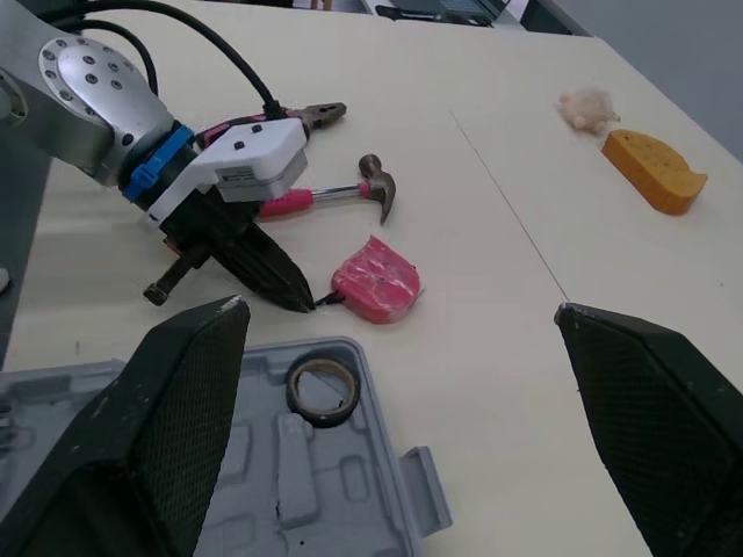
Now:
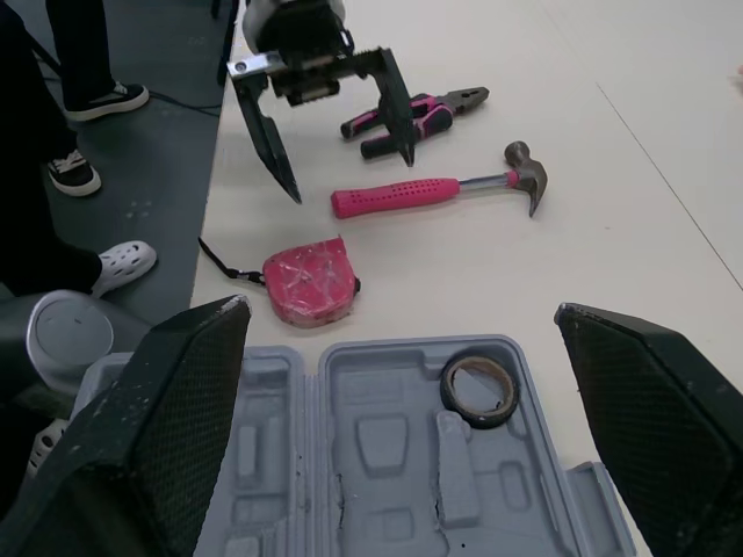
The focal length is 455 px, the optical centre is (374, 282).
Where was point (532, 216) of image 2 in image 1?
[382, 224]
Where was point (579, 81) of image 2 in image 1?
[430, 101]
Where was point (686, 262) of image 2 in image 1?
[515, 263]
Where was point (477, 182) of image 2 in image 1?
[330, 193]
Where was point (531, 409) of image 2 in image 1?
[369, 404]
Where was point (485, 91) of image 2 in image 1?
[343, 106]
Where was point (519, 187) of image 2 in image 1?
[371, 197]
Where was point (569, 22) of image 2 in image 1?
[424, 47]
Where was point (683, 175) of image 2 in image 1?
[515, 187]
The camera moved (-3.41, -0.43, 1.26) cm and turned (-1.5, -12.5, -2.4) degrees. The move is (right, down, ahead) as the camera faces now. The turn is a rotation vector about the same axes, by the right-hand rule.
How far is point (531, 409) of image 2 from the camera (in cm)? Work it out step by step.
In image 1: (369, 404)
Lens distortion: small
Corrected for the turn = (369, 404) rotated by (1.5, 12.5, 2.4) degrees = (464, 395)
Disparity in x = 464 - 531 = -67 px
Pixels from centre = 464 - 374 = 90 px
Depth = (focal length * move right - pixels from centre * move ahead) / disparity = (455 * (-3.41) - 90 * 1.26) / (-67) = (-1551.55 - 113.4) / (-67) = -1664.95 / (-67) = 24.9 cm
